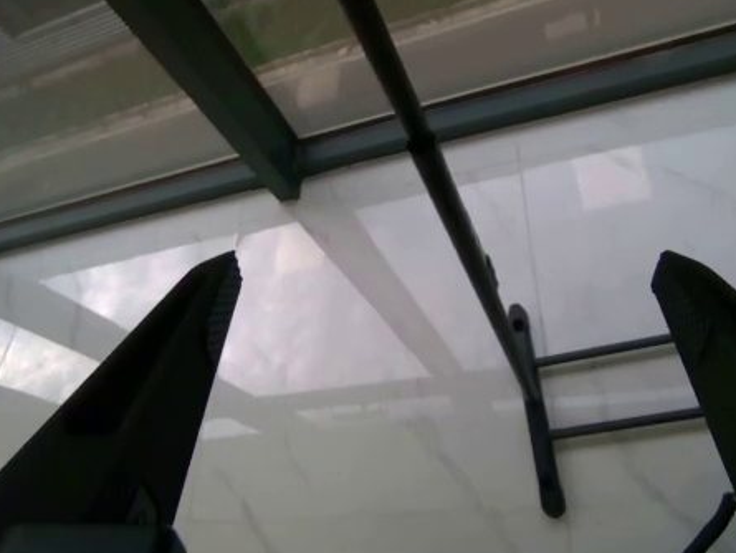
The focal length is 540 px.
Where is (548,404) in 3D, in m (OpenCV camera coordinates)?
(0.340, 0.243, 0.998)

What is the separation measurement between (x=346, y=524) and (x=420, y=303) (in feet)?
1.530

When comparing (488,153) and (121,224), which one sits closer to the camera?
(488,153)

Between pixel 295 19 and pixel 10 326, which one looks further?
pixel 10 326

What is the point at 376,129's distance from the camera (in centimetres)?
134.6

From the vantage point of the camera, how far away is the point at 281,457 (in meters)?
1.133

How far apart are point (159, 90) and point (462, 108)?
0.699 m

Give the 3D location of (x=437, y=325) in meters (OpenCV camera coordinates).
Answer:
(0.146, 0.105, 1.140)

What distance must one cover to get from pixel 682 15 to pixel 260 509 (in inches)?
52.60

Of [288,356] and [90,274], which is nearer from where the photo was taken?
[288,356]

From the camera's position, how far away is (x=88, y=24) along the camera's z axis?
1115 mm

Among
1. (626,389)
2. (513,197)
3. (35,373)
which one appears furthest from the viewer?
(35,373)

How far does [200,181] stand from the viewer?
4.826ft

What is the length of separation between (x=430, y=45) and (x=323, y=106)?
29.9 centimetres

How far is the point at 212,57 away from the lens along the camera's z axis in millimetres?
1108

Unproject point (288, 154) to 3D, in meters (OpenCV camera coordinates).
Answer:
(-0.200, -0.305, 1.373)

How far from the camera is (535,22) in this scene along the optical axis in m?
1.100

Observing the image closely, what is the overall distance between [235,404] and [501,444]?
0.592 metres

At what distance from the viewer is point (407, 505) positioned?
1.005 meters

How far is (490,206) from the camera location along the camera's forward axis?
1.213 meters

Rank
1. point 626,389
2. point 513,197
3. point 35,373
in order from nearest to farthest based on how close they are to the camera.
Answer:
point 626,389 → point 513,197 → point 35,373

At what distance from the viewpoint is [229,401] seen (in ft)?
4.024

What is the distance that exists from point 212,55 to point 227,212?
460 mm
